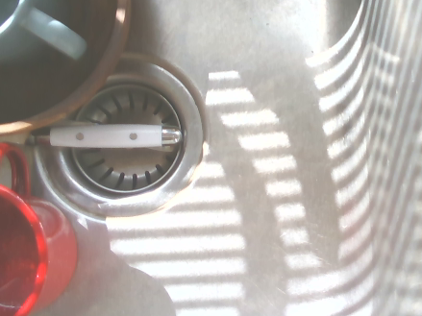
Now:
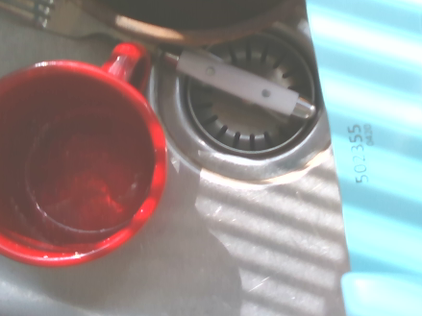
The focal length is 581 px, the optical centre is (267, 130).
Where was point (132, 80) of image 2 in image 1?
[15, 171]
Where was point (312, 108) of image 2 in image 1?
[178, 132]
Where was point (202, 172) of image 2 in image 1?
[107, 220]
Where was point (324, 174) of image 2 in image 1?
[205, 182]
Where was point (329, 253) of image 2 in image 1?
[232, 244]
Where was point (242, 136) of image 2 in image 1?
[139, 176]
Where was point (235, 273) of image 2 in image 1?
[162, 290]
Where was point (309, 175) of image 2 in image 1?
[194, 188]
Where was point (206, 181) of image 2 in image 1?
[113, 226]
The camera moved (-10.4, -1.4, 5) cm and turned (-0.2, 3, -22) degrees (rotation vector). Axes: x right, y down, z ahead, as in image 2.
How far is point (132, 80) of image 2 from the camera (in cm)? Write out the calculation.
In image 1: (15, 171)
Lens distortion: small
Without the rotation = (15, 171) rotated by (0.2, -3, 22) degrees = (-18, 64)
Shift in x = -18 - 132 = -150 px
Pixels from centre = -18 - 267 = -285 px
Depth = (focal length * move right - pixels from centre * move ahead) / shift = (581 * (-10.4) - (-285) * 5) / (-150) = (-6042.4 - (-1425)) / (-150) = -4617.4 / (-150) = 30.8 cm
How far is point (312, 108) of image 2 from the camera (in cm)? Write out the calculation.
In image 1: (178, 132)
Lens distortion: small
Without the rotation = (178, 132) rotated by (0.2, -3, 22) degrees = (154, 90)
Shift in x = 154 - 312 = -158 px
Pixels from centre = 154 - 267 = -113 px
Depth = (focal length * move right - pixels from centre * move ahead) / shift = (581 * (-10.4) - (-113) * 5) / (-158) = (-6042.4 - (-565)) / (-158) = -5477.4 / (-158) = 34.7 cm
